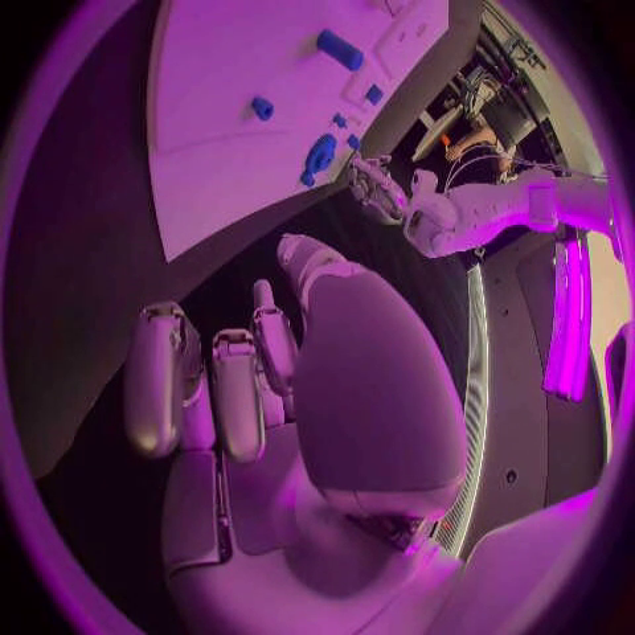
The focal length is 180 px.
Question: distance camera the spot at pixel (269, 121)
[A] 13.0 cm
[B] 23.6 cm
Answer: A

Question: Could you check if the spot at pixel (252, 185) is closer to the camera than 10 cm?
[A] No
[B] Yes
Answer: A

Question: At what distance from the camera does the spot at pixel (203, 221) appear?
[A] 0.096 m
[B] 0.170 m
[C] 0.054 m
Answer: B

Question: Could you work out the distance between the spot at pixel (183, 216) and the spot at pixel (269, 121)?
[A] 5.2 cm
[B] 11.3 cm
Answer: B

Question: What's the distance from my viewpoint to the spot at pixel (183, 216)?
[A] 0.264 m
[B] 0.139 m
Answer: B

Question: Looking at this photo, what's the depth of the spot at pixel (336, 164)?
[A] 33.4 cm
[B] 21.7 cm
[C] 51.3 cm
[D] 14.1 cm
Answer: A

